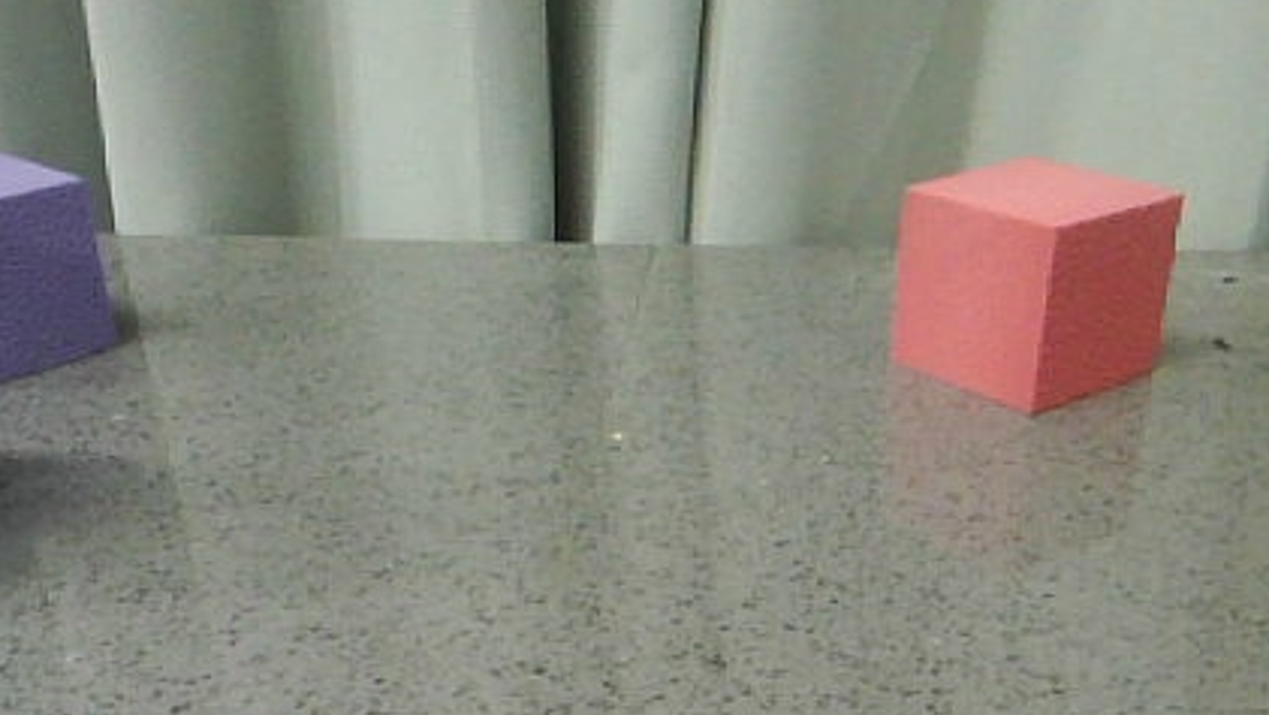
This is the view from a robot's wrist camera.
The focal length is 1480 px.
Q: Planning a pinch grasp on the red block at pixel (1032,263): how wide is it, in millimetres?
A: 83
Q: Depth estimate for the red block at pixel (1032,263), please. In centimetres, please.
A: 44.6
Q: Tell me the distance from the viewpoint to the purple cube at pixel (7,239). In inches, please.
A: 19.1
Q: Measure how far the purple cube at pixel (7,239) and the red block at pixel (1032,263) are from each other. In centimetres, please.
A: 32.5
